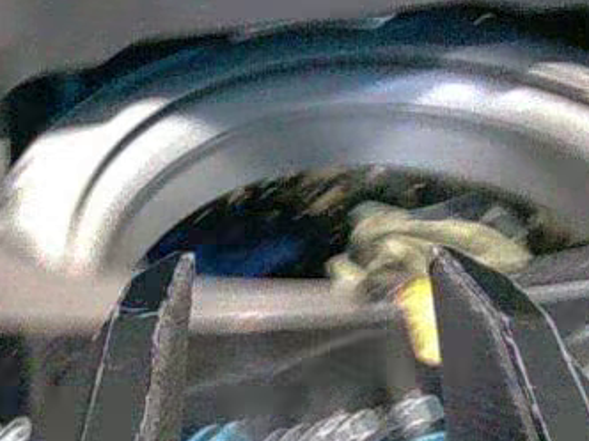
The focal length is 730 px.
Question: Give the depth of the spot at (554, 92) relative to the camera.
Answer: 493 millimetres

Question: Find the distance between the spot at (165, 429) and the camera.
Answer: 79 millimetres

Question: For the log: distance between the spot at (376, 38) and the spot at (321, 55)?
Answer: 38 millimetres

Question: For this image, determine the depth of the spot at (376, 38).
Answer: 471 millimetres

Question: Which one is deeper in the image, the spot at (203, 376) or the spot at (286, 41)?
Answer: the spot at (286, 41)

